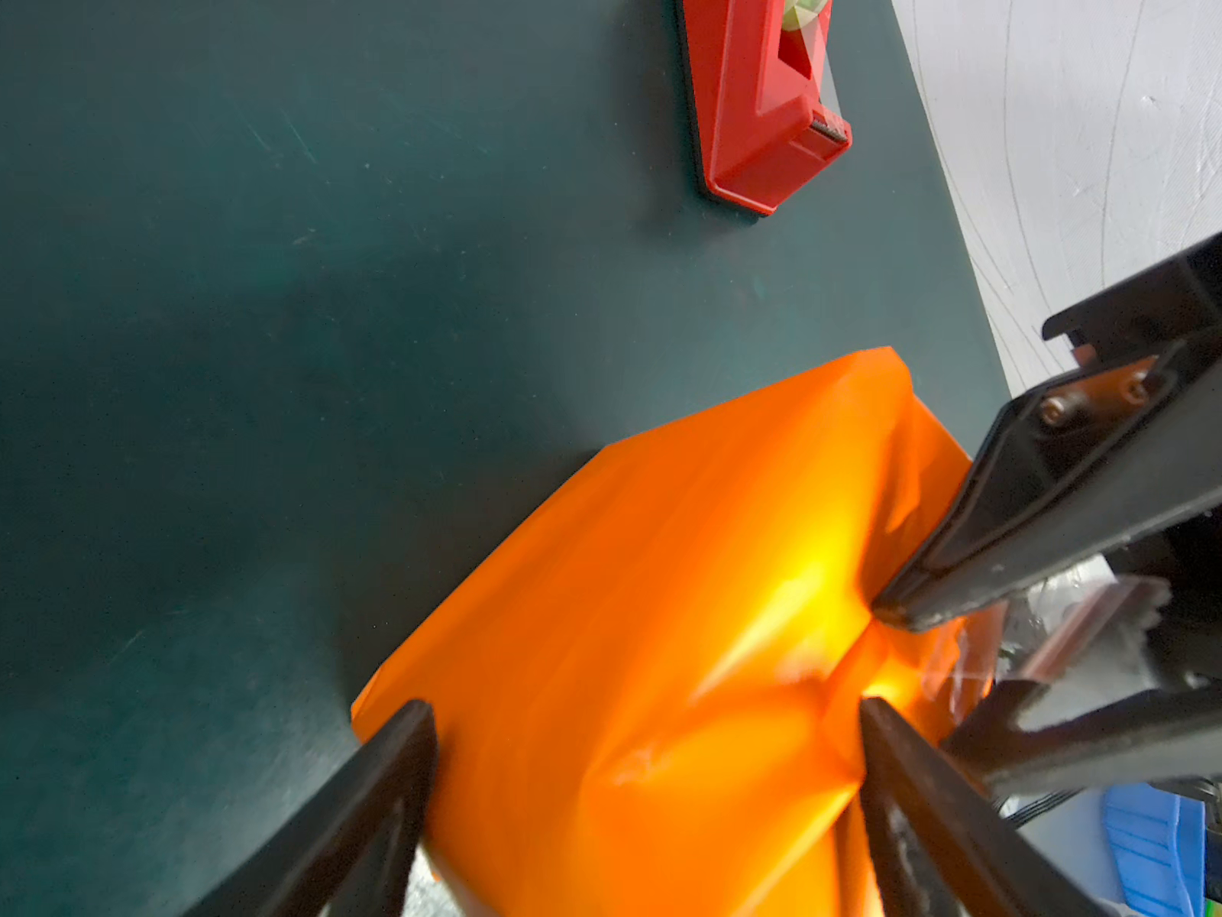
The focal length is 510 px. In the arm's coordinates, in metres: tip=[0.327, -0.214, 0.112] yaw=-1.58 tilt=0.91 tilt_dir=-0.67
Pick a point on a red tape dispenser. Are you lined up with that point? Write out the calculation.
Red tape dispenser: pixel (764, 104)
Where the gripper would land, going straight down: (642, 738)
Offset right in the picture ≈ 0.122 m
Offset up in the picture ≈ 0.240 m
Picture right, in the arm's axes = (cos(yaw), sin(yaw)) = (cos(-1.58), sin(-1.58)) = (-0.009, -1.000)
Picture up, in the arm's axes = (-sin(yaw), cos(yaw)) = (1.000, -0.009)
Move = offset right × picture right + offset up × picture up = 0.122 × (-0.009, -1.000) + 0.240 × (1.000, -0.009) = (0.239, -0.124) m
Target = tip + move = (0.327, -0.214) + (0.239, -0.124) = (0.566, -0.338) m
Length of the move = √(0.239² + (-0.124)²) = 0.269 m
Lined up (within 0.02 m)? 0.269 ≥ 0.02, so no
